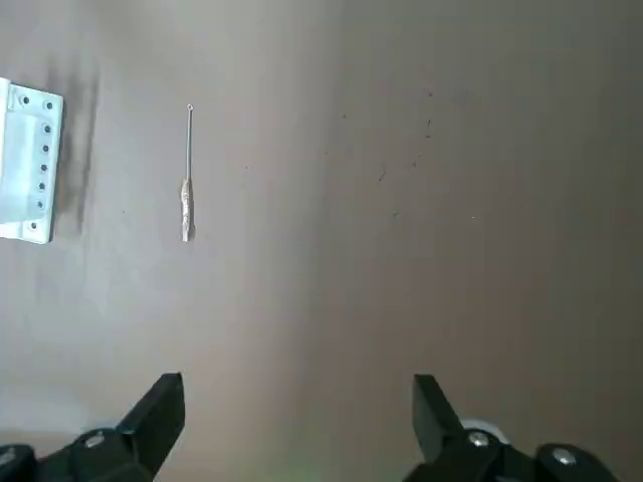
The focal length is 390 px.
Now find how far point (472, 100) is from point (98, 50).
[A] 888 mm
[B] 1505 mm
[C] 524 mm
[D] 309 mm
[C]
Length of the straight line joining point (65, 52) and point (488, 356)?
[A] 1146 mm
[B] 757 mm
[B]
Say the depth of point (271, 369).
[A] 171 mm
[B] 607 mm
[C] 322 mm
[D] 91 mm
[B]
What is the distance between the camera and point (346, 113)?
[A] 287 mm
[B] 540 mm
[B]
